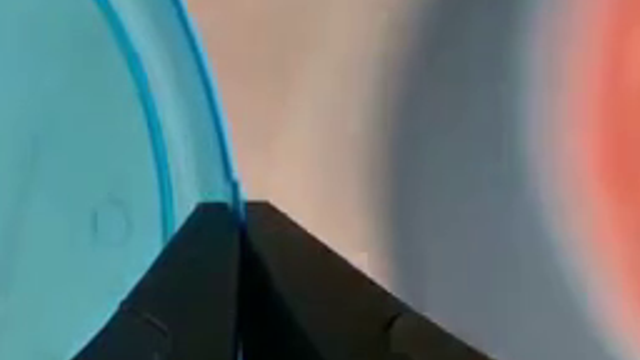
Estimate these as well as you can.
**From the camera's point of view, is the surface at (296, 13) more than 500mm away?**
No

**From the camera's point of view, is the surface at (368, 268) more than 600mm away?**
No

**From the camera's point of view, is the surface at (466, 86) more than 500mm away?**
No

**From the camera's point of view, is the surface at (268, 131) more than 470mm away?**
No

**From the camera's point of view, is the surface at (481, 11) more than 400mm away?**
No

